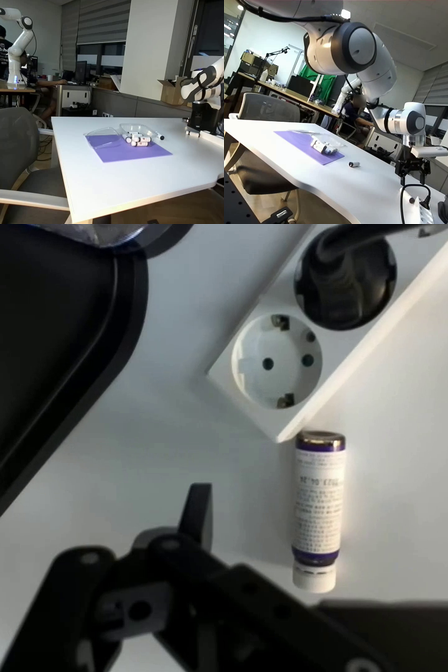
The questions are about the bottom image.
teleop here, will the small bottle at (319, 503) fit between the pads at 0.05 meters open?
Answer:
Yes.
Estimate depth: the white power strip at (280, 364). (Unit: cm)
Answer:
Depth: 20.7 centimeters.
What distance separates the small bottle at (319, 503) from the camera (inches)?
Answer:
Roughly 8.4 inches from the viewpoint.
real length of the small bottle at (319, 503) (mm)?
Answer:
Looks like 80 millimeters.
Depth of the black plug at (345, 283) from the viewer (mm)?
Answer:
The camera is 150 millimeters from the black plug at (345, 283).
